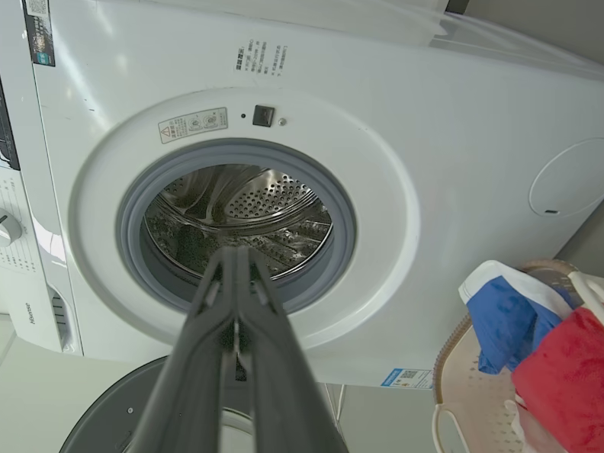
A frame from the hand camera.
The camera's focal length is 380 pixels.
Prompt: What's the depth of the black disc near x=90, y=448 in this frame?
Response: The depth of the black disc near x=90, y=448 is 19.8 inches.

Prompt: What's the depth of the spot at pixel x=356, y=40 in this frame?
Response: The depth of the spot at pixel x=356, y=40 is 14.9 inches.

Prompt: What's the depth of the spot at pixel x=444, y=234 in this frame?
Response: The depth of the spot at pixel x=444, y=234 is 21.5 inches.

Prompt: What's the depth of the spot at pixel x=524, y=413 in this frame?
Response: The depth of the spot at pixel x=524, y=413 is 23.1 inches.

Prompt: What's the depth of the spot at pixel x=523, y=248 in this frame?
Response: The depth of the spot at pixel x=523, y=248 is 23.0 inches.

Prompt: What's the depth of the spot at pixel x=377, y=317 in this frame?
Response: The depth of the spot at pixel x=377, y=317 is 25.3 inches.

